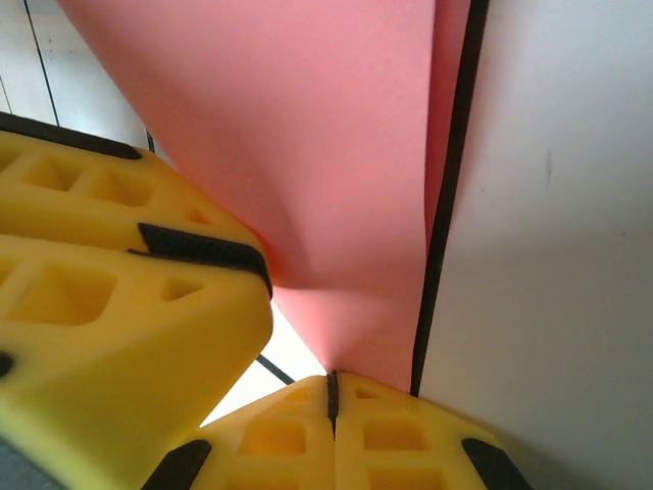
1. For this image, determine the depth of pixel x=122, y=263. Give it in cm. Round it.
6 cm
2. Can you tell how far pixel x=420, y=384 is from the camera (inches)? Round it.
3 in
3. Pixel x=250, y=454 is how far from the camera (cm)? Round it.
6 cm
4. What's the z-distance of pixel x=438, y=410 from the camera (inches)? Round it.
3 in
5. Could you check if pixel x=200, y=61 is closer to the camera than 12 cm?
yep
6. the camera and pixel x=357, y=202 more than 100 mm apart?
nope
